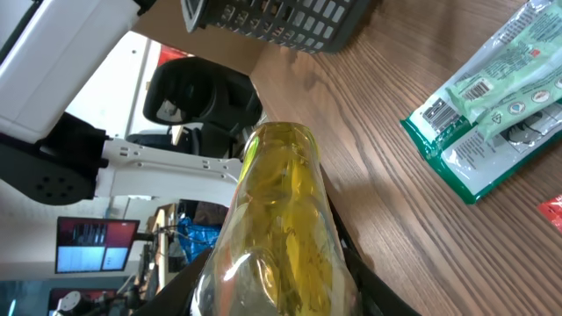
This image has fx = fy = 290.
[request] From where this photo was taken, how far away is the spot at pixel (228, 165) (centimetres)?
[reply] 43.3 centimetres
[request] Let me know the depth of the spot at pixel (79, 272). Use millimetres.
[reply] 1481 millimetres
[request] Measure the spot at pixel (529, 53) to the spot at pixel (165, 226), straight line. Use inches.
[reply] 63.6 inches
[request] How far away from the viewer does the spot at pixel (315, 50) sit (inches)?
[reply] 21.5 inches
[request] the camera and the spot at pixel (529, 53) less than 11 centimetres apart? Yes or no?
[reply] No
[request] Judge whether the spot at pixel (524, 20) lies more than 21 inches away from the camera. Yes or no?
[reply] No
